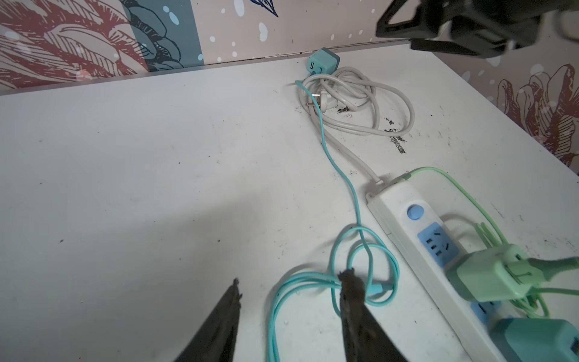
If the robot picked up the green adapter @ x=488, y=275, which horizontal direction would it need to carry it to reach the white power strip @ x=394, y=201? left
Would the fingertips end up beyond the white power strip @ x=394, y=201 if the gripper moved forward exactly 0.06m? no
